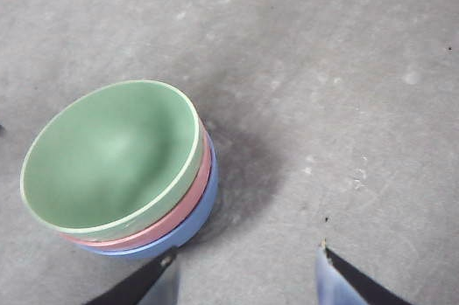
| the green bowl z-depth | 401 millimetres. |
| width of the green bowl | 146 millimetres. |
